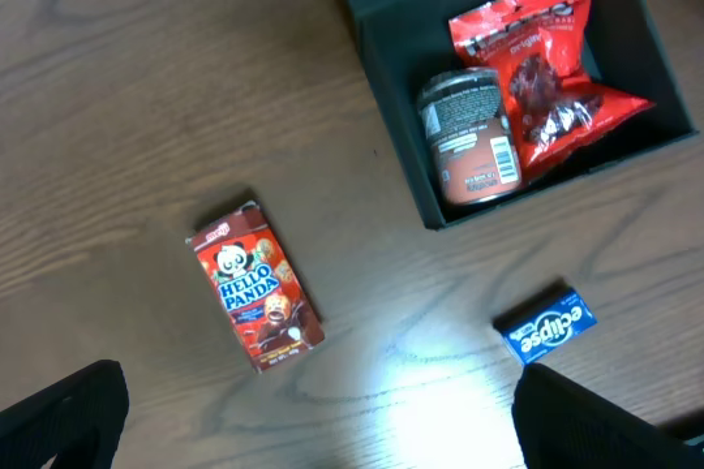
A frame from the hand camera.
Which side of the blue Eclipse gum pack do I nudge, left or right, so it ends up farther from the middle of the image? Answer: left
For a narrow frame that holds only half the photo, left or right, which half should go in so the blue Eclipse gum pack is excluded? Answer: left
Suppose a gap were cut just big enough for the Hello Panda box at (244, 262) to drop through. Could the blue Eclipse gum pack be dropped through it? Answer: yes
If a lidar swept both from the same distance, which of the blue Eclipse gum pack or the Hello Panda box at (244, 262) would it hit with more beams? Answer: the Hello Panda box
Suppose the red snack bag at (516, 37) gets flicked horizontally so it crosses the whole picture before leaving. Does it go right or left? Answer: left
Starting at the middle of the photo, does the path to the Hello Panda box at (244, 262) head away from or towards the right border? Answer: away from
